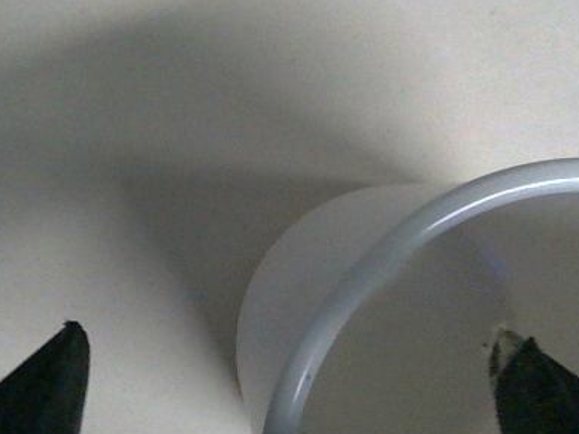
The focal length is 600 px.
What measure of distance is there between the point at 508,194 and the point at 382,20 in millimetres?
93

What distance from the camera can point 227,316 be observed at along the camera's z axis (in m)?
0.156

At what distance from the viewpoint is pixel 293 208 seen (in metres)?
0.157

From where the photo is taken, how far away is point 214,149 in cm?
15.3

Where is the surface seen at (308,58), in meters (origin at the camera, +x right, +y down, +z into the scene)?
(0.005, -0.041, 0.157)

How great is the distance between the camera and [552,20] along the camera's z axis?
0.174m

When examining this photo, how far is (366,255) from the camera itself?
0.081m

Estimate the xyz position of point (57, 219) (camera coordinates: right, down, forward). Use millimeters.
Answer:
(-59, 1, 146)

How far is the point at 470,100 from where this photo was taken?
16.8 cm

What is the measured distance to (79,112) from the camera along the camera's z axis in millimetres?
146

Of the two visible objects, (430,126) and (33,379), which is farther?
(430,126)

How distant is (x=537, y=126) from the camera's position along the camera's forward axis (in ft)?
0.566

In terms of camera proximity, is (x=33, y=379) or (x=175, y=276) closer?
(x=33, y=379)

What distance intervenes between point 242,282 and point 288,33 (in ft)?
0.218

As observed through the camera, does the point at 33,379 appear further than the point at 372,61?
No

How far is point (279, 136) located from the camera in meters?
0.156

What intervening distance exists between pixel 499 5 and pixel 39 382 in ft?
0.503

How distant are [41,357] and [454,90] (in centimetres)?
12.8

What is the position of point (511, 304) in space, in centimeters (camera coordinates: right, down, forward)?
(5.9, 2.4, 16.7)

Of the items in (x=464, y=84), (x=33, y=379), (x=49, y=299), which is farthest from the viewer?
(x=464, y=84)

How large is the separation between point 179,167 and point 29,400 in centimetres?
8.4

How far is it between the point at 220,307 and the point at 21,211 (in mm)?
57

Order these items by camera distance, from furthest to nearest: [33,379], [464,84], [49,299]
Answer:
1. [464,84]
2. [49,299]
3. [33,379]
